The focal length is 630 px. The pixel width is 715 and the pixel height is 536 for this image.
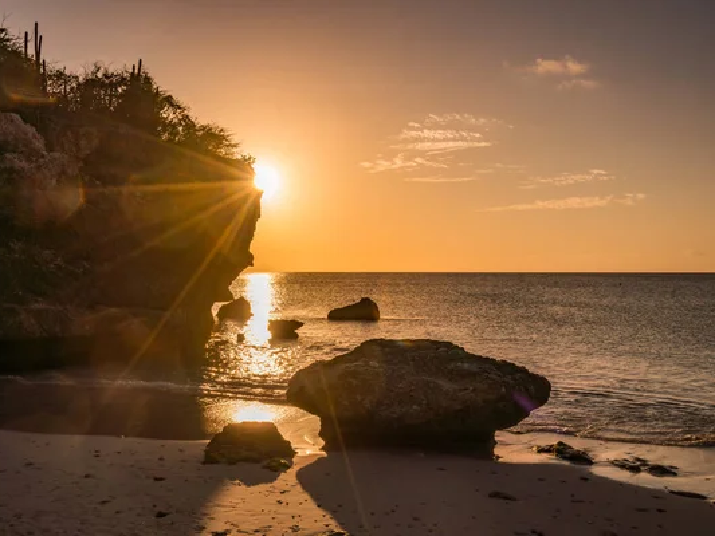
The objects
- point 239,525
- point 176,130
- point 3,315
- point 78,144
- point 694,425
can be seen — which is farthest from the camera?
point 176,130

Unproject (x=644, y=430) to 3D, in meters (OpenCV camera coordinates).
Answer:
(7.26, 4.12, 15.76)

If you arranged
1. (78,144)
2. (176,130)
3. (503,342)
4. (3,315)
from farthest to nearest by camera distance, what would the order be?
1. (503,342)
2. (176,130)
3. (78,144)
4. (3,315)

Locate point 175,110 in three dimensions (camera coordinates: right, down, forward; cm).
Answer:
(-851, -735, 2939)

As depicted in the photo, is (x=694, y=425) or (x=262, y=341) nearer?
(x=694, y=425)

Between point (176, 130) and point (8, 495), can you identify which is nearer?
point (8, 495)

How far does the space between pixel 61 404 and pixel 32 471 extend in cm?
665

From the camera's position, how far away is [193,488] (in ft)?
30.1

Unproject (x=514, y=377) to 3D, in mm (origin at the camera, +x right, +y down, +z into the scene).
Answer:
(3249, 2264, 12940)

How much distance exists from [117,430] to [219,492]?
4.97m

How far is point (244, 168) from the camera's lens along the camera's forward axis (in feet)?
105

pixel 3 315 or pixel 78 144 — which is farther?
pixel 78 144

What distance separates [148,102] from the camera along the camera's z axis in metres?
27.9

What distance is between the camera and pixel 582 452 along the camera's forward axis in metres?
12.7

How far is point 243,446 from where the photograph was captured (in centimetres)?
1110

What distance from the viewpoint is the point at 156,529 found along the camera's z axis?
296 inches

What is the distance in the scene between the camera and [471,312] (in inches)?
2661

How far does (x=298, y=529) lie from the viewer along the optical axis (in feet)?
25.5

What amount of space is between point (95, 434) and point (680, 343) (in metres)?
36.7

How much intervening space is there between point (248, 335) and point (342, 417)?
3124 centimetres

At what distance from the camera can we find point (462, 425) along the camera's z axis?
12.2m

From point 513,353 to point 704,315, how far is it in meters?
41.7

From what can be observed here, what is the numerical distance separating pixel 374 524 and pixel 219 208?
23130 mm
